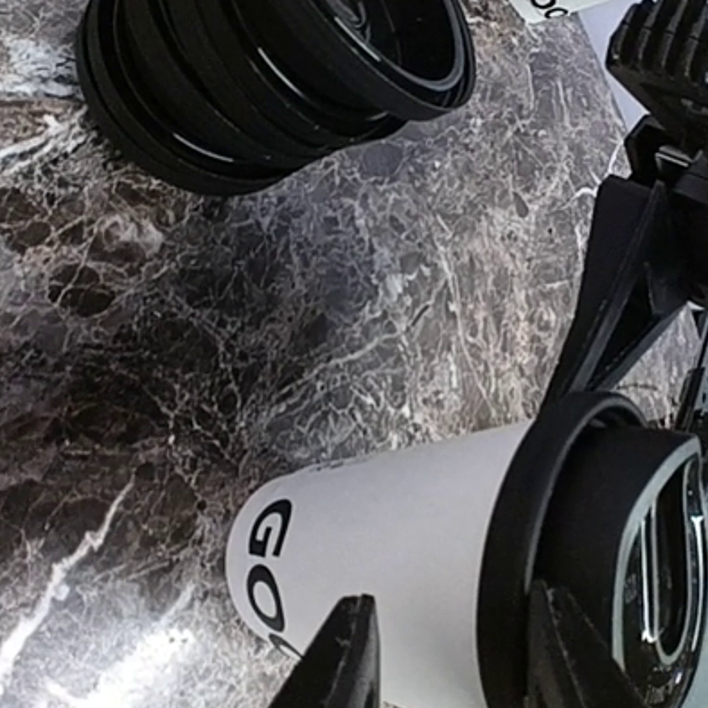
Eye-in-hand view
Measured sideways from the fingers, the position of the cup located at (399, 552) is 0.01 m to the left.
